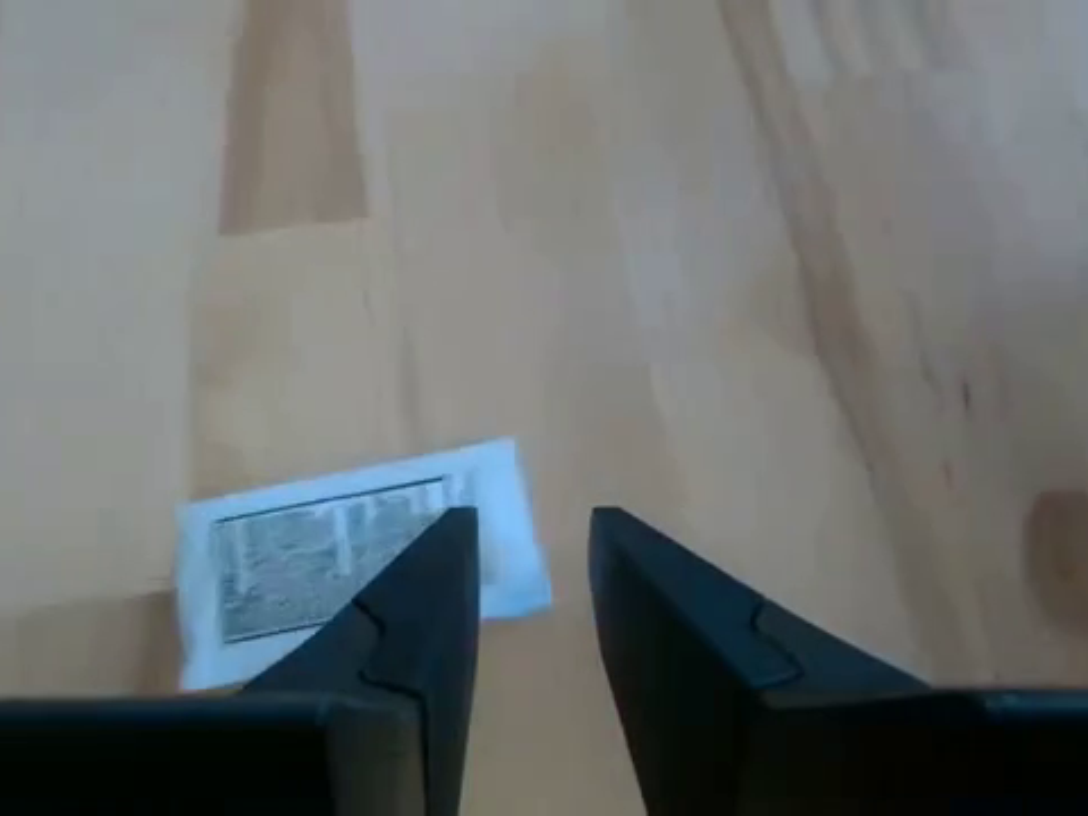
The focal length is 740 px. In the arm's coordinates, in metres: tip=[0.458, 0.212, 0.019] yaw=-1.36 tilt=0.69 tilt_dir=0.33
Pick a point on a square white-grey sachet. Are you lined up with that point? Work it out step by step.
Square white-grey sachet: at (311, 556)
Going straight down, the gripper lands at: (545, 554)
Offset right in the picture ≈ -0.042 m
Offset up in the picture ≈ 0.001 m
Picture right, in the arm's axes = (cos(yaw), sin(yaw)) = (cos(-1.36), sin(-1.36)) = (0.209, -0.978)
Picture up, in the arm's axes = (-sin(yaw), cos(yaw)) = (0.978, 0.209)
Move = offset right × picture right + offset up × picture up = -0.042 × (0.209, -0.978) + 0.001 × (0.978, 0.209) = (-0.008, 0.041) m
Target = tip + move = (0.458, 0.212) + (-0.008, 0.041) = (0.450, 0.253) m
Distance to move = √((-0.008)² + 0.041²) = 0.042 m
Lined up (within 0.02 m)? 0.042 ≥ 0.02, so no
